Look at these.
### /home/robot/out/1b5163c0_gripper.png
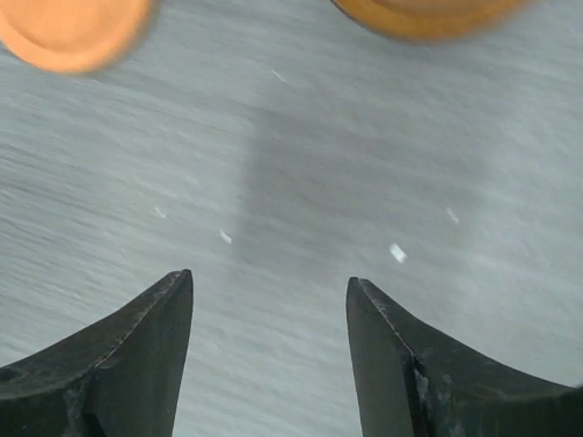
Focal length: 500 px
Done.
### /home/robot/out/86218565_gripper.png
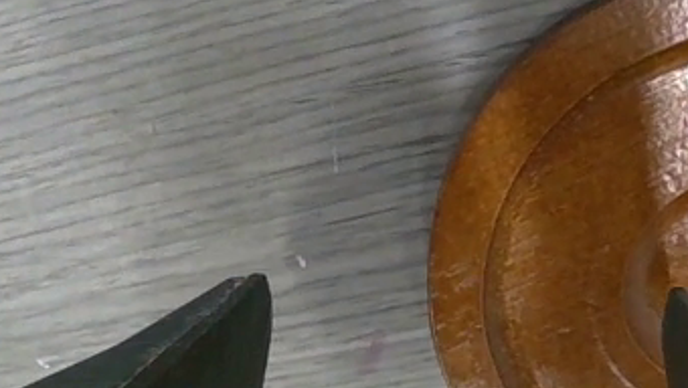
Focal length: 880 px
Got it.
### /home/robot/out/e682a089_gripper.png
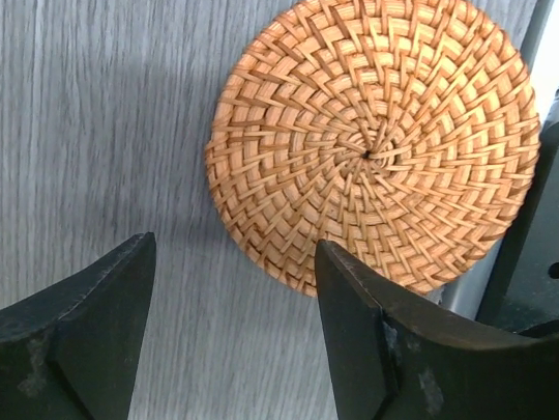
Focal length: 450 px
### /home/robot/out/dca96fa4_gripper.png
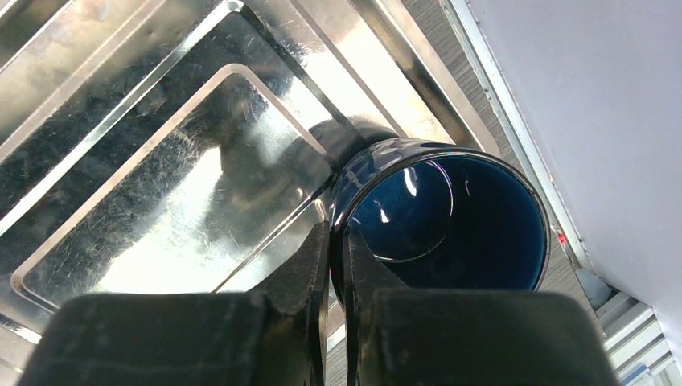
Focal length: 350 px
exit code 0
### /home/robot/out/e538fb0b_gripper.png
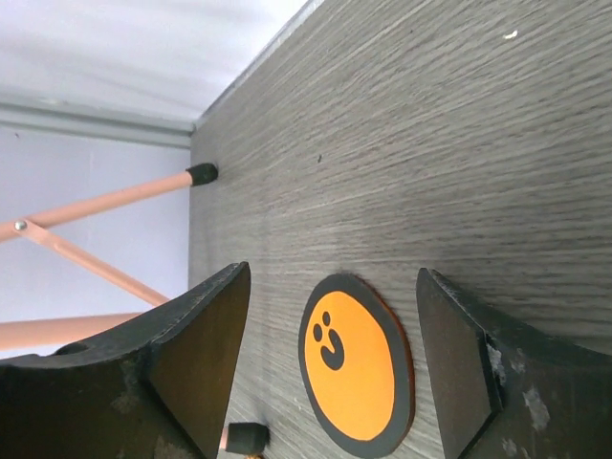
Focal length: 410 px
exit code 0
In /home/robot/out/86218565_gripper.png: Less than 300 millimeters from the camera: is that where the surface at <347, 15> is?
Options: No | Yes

Yes

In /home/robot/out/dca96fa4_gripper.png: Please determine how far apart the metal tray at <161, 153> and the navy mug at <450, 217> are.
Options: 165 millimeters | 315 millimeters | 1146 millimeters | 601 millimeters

165 millimeters

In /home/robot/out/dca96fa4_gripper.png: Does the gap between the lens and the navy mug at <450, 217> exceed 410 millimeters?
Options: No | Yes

No

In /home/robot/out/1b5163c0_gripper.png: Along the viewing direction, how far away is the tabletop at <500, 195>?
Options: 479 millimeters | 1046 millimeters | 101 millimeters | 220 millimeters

220 millimeters

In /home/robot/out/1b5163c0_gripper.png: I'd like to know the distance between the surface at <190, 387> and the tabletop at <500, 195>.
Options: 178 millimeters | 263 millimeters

178 millimeters

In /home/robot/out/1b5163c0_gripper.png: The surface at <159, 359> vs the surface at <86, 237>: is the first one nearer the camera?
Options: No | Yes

Yes

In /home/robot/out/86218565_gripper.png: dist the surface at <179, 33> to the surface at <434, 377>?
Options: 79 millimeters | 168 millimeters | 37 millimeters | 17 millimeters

79 millimeters

